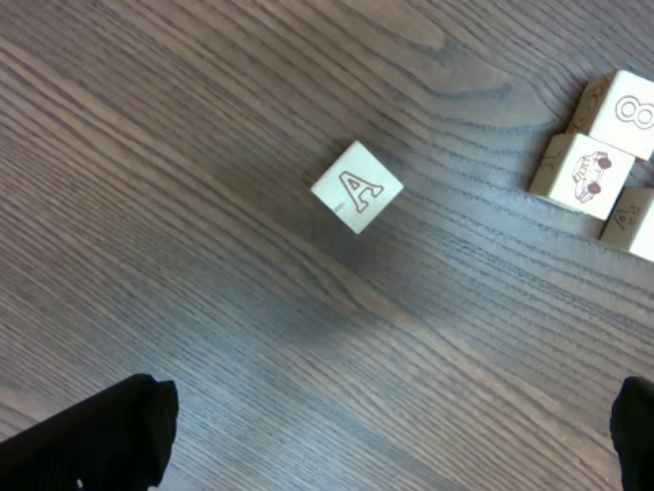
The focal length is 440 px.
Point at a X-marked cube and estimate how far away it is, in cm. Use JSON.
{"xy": [581, 177], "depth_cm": 19.4}
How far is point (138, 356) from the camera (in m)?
0.242
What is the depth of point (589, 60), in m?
0.214
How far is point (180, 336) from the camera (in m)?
0.240
